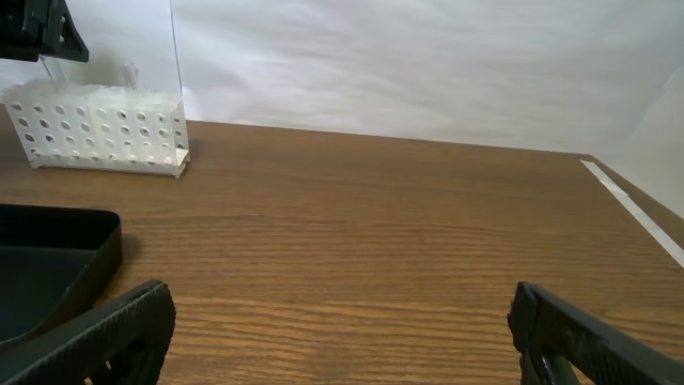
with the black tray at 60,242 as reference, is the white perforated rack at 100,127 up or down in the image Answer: Up
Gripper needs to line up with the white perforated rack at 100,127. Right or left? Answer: Left
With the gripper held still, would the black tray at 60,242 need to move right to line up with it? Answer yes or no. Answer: Yes
